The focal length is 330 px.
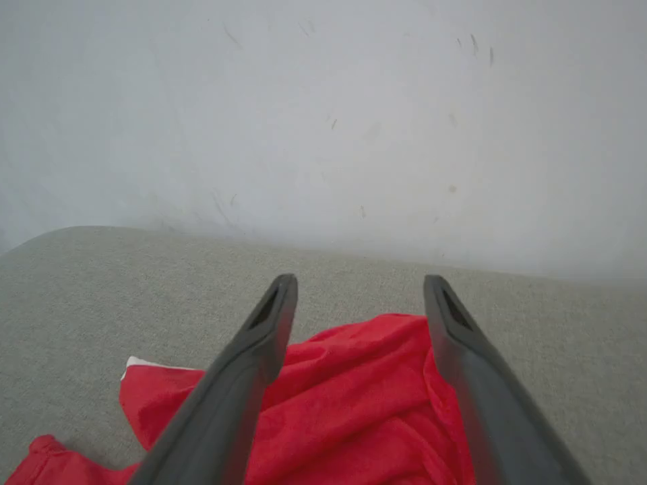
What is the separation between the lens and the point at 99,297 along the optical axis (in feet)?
1.285

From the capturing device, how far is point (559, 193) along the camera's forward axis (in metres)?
0.343

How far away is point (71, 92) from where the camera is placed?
0.549 meters

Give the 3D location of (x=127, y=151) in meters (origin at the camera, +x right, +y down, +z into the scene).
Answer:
(-0.323, -0.151, 0.583)

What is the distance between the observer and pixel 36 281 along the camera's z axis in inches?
17.47

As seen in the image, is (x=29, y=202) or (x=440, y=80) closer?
(x=440, y=80)

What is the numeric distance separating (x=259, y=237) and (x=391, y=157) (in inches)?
11.05

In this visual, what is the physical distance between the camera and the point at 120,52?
46.5 cm

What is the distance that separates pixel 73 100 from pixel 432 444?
0.682 m

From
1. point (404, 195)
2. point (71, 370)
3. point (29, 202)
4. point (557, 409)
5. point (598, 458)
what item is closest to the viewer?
point (598, 458)

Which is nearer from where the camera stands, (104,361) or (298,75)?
(104,361)

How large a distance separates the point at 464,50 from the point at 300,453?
0.362 meters

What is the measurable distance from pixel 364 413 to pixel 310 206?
1.071 feet

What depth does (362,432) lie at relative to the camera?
22.2 cm

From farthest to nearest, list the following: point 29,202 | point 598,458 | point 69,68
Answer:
point 29,202 → point 69,68 → point 598,458

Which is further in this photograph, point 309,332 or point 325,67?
point 325,67

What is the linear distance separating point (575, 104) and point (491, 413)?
34.9cm

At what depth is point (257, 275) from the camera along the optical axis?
0.396m

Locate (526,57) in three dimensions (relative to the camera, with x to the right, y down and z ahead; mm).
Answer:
(187, -172, 284)

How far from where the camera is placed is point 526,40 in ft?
0.909

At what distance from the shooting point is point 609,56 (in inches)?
10.12

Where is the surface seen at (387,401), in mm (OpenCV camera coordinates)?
(45, 111, 230)

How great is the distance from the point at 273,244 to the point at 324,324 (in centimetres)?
29.0
